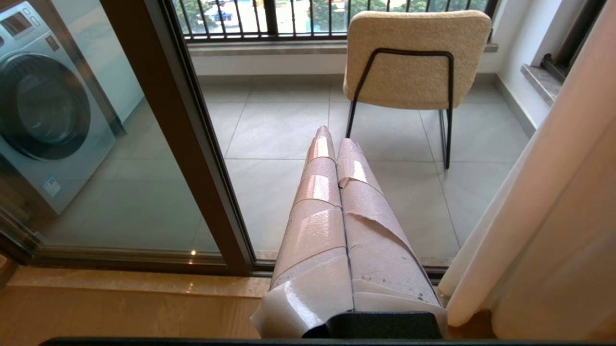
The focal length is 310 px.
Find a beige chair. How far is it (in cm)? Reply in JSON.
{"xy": [409, 62], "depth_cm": 131.7}
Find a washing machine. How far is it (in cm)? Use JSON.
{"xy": [45, 96], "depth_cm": 72.4}
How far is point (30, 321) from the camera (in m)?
1.230
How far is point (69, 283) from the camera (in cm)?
132.1
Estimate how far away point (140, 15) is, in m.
0.559
